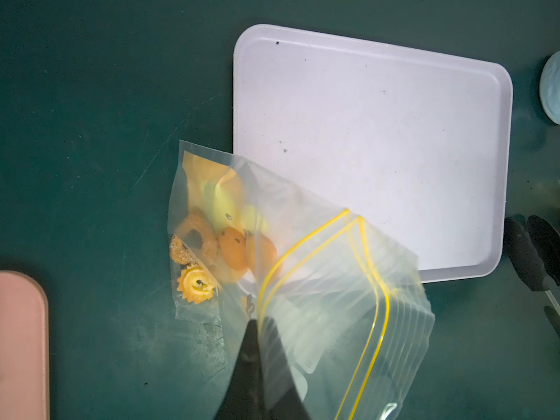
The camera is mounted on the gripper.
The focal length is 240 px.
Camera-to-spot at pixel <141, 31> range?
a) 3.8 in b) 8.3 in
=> b
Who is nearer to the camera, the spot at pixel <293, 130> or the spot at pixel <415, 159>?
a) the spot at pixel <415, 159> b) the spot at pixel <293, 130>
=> b
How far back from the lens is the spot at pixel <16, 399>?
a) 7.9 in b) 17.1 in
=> a
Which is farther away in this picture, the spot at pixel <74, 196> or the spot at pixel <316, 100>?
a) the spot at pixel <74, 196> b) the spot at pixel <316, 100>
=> b
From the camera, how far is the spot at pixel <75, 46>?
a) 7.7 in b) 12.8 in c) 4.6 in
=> a
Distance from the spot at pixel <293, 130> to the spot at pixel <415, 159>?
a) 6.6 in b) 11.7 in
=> a
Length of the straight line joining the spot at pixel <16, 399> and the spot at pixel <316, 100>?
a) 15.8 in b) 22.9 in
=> a
